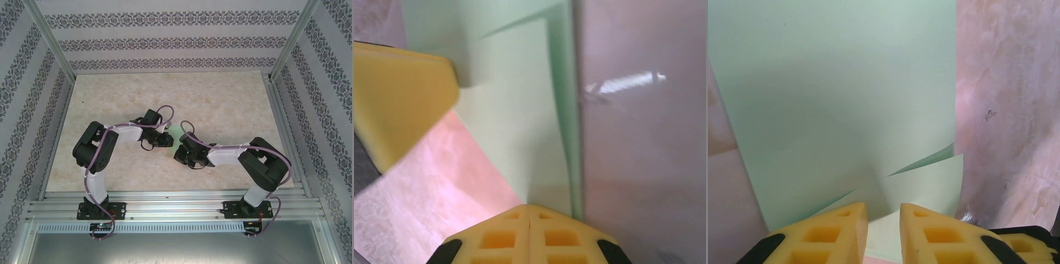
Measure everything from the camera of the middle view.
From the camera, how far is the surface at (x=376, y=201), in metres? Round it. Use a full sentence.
The surface at (x=376, y=201) sits 0.24 metres from the camera.
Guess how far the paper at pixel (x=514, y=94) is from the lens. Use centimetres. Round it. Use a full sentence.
In this image, the depth of the paper at pixel (x=514, y=94) is roughly 8 centimetres.
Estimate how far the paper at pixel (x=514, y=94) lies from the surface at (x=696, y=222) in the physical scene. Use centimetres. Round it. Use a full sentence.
As the crow flies, the surface at (x=696, y=222) to the paper at pixel (x=514, y=94) is 7 centimetres.
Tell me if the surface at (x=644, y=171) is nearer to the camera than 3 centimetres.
No.
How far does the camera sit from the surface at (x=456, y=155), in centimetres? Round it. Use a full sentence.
Relative to the camera, the surface at (x=456, y=155) sits at a depth of 12 centimetres.
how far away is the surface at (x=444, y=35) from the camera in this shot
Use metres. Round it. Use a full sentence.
The range from the camera to the surface at (x=444, y=35) is 0.10 metres.
